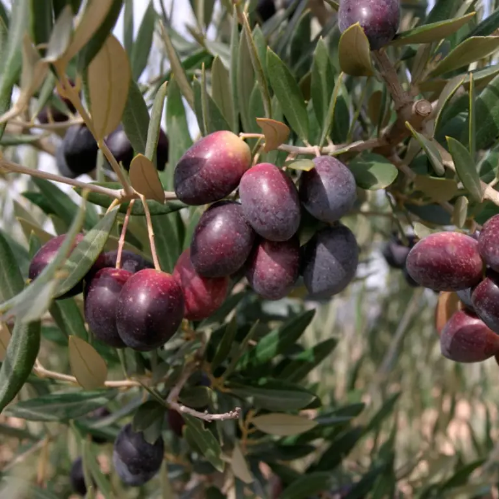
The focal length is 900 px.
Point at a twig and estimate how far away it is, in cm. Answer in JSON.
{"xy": [73, 380], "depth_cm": 34.4}
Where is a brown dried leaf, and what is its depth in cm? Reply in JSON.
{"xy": [108, 86], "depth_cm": 25.1}
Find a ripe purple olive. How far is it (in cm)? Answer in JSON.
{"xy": [149, 310], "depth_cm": 26.4}
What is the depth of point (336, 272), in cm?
29.0
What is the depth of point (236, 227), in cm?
27.8
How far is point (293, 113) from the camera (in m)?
0.306
